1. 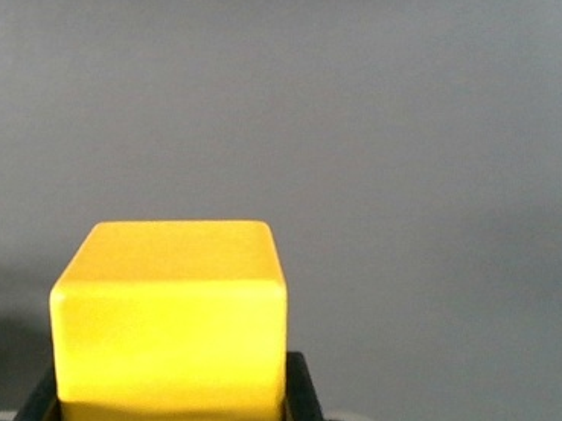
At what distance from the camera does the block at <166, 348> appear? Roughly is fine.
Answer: 0.13 meters
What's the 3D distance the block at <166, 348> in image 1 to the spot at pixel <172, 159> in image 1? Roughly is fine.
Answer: 0.39 meters
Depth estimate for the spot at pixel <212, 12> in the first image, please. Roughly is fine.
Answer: 0.48 meters
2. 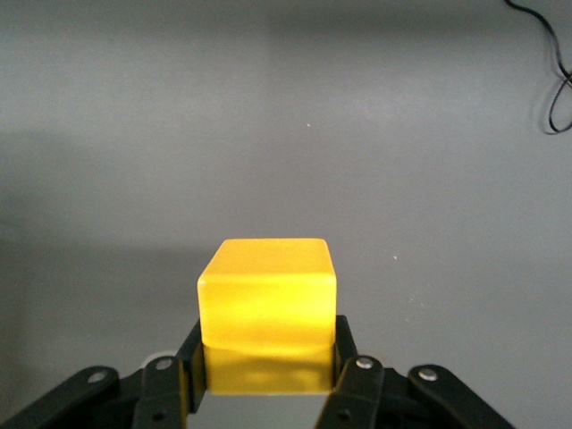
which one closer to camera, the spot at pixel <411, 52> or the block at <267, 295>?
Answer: the block at <267, 295>
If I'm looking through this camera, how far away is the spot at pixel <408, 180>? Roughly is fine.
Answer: 0.51 meters
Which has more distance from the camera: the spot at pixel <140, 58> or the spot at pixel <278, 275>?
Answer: the spot at pixel <140, 58>
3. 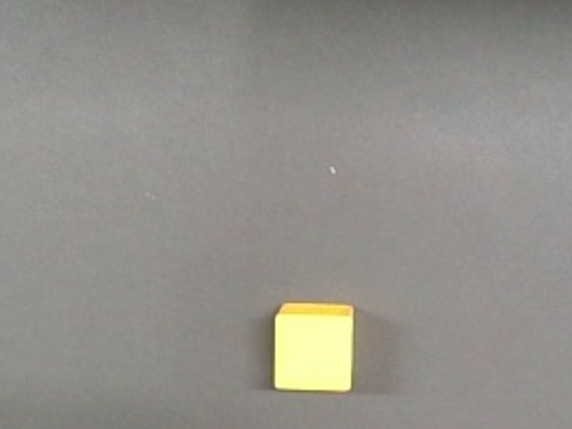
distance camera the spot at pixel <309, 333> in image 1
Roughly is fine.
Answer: 0.54 meters
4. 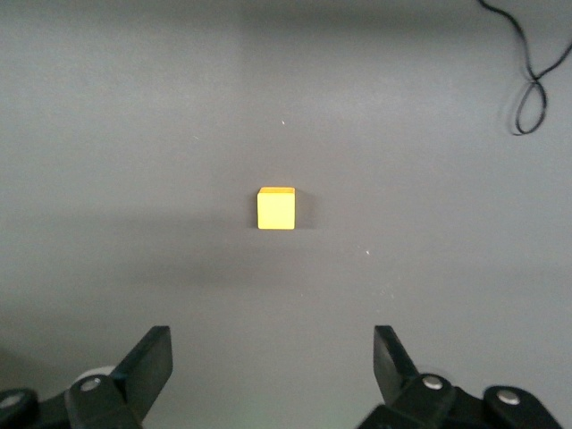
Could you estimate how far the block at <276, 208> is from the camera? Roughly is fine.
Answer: 0.47 meters
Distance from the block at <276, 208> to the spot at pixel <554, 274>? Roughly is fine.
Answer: 0.46 meters
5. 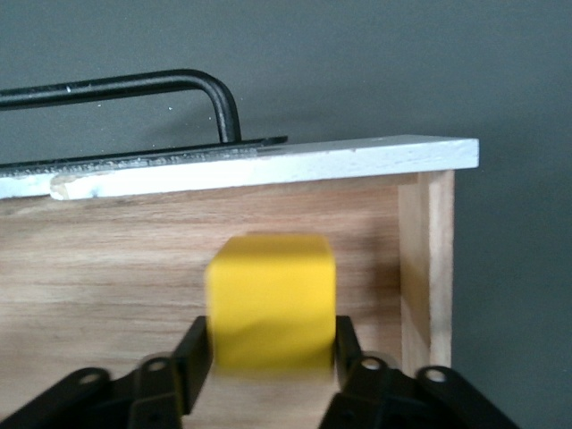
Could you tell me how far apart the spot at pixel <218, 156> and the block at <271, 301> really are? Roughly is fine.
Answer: 0.06 meters
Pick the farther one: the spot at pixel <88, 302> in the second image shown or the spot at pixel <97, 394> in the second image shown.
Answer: the spot at pixel <88, 302> in the second image shown
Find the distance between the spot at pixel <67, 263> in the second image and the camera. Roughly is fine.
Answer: 0.57 meters
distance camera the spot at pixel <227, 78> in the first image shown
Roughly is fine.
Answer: 0.49 meters
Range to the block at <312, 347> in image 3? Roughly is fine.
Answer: 0.54 meters
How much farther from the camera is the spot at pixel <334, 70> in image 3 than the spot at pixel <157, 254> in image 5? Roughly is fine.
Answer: 0.40 meters
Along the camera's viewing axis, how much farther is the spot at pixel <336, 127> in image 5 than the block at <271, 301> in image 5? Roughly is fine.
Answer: 0.15 meters
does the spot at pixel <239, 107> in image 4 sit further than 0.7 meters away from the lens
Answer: no
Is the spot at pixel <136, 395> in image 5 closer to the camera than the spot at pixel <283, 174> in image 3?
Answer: yes
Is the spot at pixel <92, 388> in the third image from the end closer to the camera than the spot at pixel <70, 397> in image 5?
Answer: no
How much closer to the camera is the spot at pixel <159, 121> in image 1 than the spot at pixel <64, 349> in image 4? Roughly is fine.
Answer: 0.10 meters
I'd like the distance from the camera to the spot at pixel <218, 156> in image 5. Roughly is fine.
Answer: 0.12 meters
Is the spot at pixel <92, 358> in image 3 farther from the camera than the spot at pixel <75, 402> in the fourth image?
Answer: yes
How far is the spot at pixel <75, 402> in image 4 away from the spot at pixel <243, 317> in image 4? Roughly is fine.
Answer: 0.49 meters
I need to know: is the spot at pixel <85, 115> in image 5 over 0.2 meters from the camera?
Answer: yes
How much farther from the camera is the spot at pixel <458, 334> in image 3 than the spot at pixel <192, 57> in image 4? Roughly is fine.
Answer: 0.11 meters
